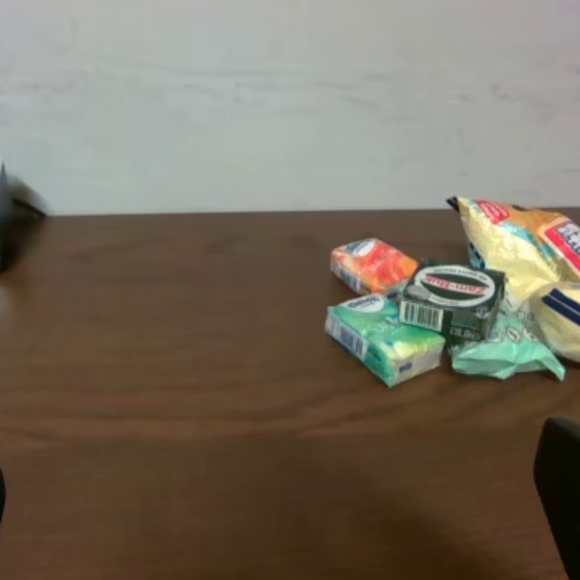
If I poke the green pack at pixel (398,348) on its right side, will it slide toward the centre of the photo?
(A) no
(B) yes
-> (B) yes
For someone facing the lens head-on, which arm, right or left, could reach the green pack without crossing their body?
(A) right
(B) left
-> (B) left
